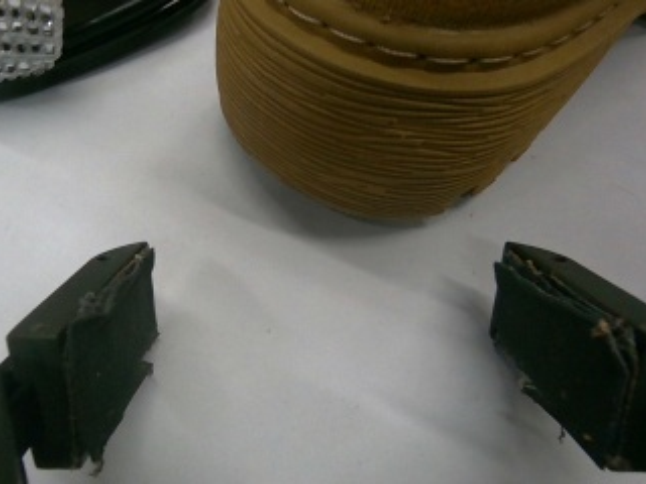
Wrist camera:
Pixel (x=277, y=382) lies at roughly 3.9 inches from the camera.
From the viewpoint of this photo, pixel (x=471, y=430) is 3.8 inches away.
Relative to the camera, pixel (x=376, y=416) sits at a depth of 3.8 inches.
From where the picture was taken, pixel (x=267, y=428) is about 3.7 inches away.
Straight-line distance, pixel (x=626, y=230) to pixel (x=471, y=430): 2.8 inches.
